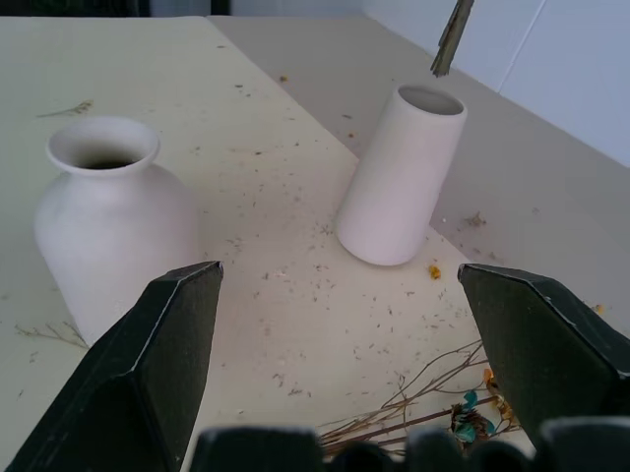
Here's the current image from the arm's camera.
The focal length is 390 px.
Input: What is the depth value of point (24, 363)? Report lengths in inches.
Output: 9.0 inches.
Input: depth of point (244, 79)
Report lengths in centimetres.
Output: 56.3 centimetres.
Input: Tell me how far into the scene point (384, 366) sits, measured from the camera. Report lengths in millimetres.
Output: 279 millimetres.
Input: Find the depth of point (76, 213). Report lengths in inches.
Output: 6.7 inches.
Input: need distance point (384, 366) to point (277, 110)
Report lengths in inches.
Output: 14.4 inches.
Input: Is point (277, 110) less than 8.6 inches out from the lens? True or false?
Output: False.
